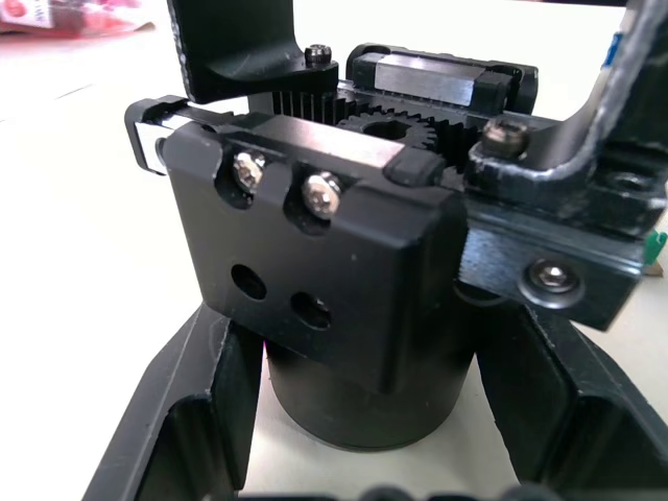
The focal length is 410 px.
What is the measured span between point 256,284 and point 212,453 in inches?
1.06

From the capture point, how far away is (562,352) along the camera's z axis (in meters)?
0.063

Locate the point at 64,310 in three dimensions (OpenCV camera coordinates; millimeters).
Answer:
(-75, 17, 114)

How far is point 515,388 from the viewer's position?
7.1 centimetres

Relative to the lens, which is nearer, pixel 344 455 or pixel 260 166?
pixel 260 166

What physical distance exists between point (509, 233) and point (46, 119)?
9.75 inches

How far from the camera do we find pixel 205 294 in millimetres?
68

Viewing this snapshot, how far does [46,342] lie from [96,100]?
183 mm

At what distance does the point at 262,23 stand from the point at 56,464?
9.6cm

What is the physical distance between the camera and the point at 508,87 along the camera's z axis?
69 millimetres

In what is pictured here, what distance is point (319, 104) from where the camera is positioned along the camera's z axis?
0.246 feet

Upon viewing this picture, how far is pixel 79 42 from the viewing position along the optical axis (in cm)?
32.1

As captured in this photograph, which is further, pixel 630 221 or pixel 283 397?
pixel 283 397

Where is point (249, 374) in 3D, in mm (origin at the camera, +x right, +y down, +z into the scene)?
(-15, 22, 74)

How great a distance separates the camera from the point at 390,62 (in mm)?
74

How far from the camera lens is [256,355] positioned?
7.7 cm

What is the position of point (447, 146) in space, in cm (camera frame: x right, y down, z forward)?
(1.9, -1.8, 7.0)

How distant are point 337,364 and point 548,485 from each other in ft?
0.135

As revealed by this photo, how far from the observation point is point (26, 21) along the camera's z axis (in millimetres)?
308

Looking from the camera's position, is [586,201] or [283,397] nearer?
[586,201]
